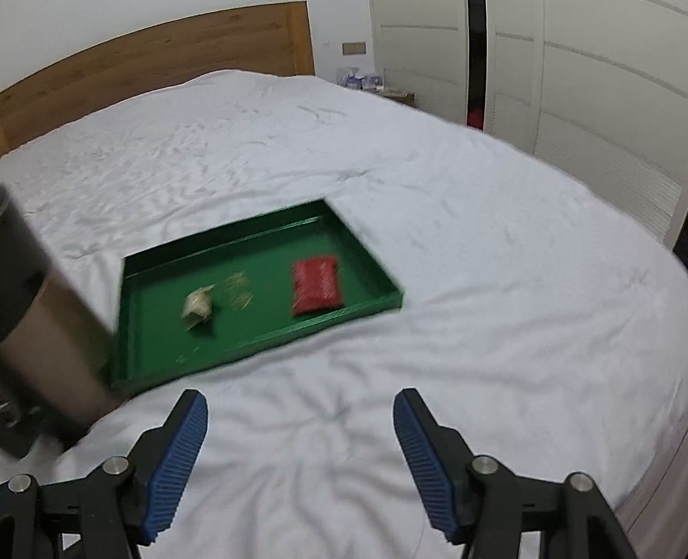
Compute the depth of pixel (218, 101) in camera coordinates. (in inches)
About 49.9 inches.
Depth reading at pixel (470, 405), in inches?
Somewhere near 10.7 inches.
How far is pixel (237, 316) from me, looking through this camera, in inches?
About 14.8 inches from the camera.
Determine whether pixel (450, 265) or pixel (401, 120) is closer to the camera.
pixel (450, 265)
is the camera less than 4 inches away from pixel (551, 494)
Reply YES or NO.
YES
